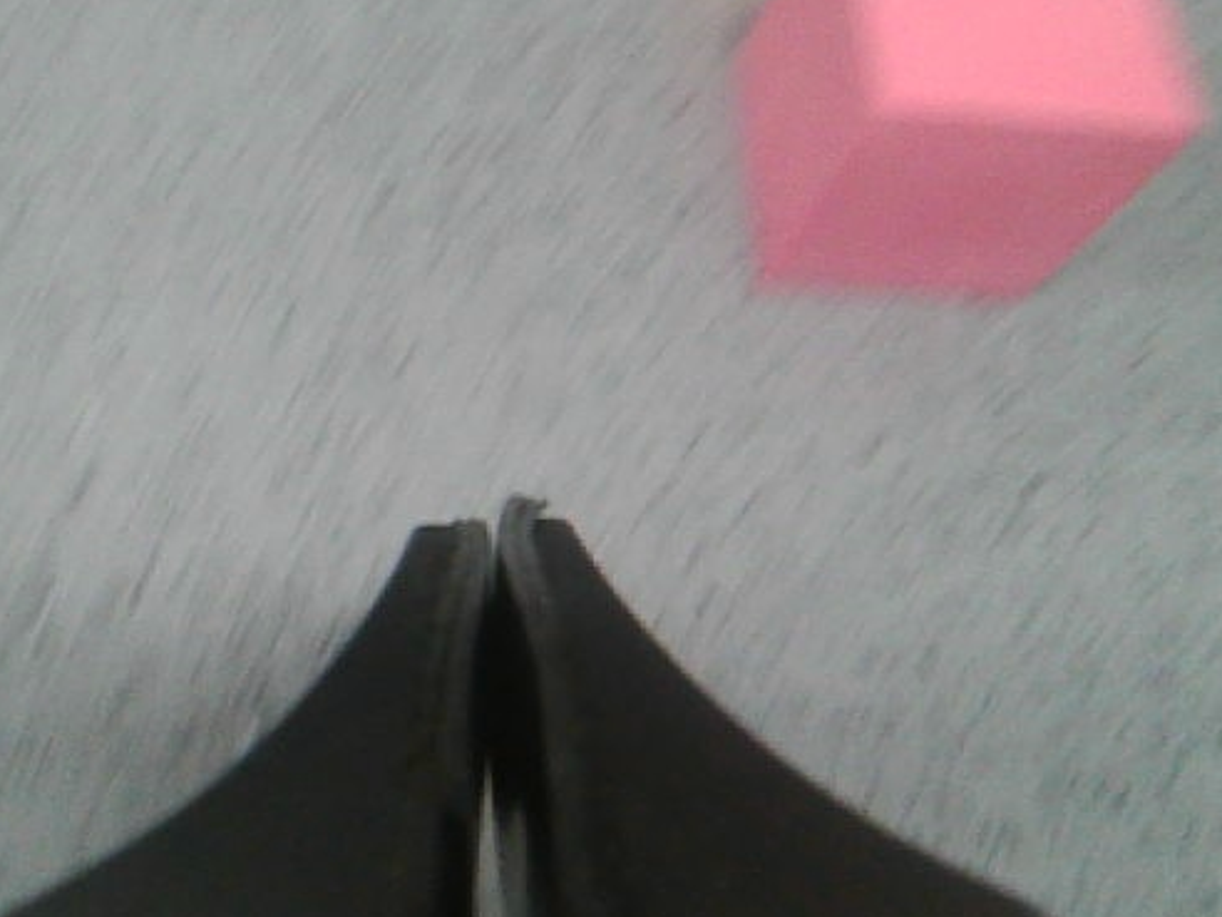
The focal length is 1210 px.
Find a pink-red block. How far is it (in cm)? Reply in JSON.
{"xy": [964, 65], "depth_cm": 21.3}
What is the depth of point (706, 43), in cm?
28.7
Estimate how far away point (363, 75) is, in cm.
26.9
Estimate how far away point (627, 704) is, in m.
0.08
